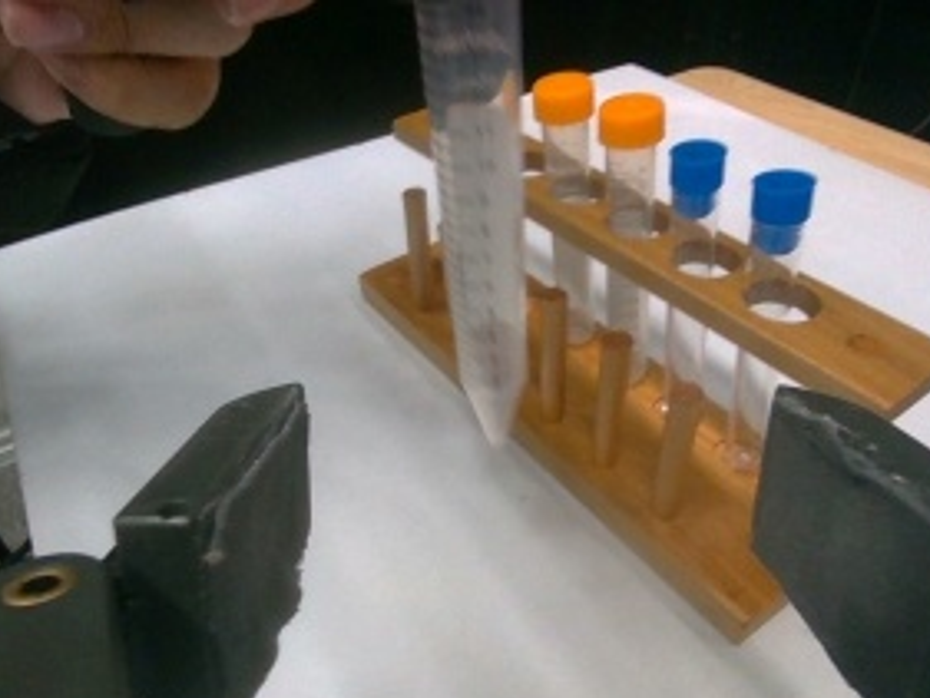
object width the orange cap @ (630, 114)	1.9 cm
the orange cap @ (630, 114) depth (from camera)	22.4 cm
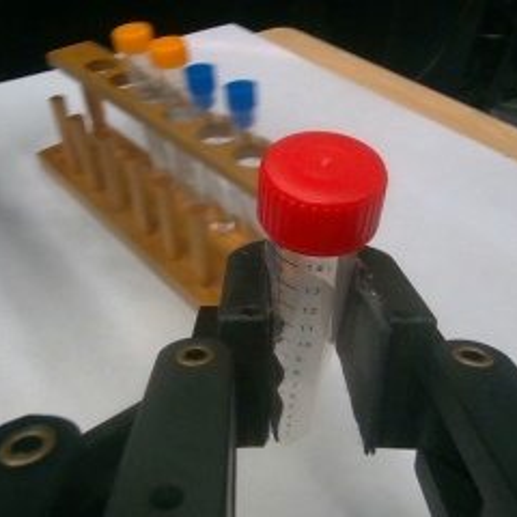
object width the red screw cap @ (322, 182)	1.6 cm
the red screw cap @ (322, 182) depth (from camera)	5.9 cm
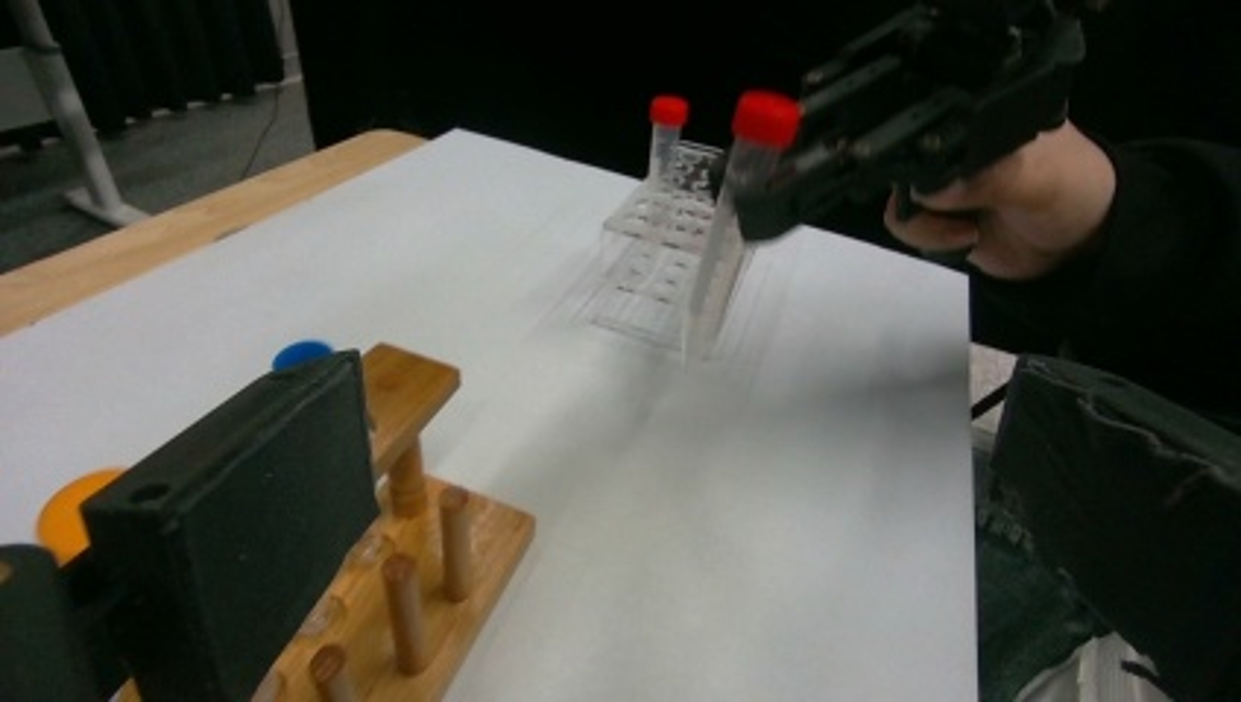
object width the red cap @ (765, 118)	1.5 cm
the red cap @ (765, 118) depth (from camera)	20.9 cm
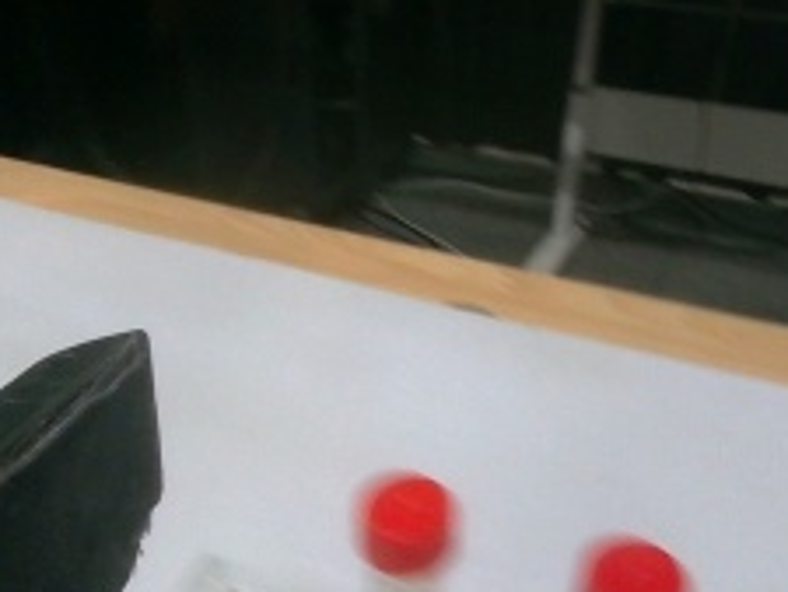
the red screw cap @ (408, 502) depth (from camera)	16.1 cm
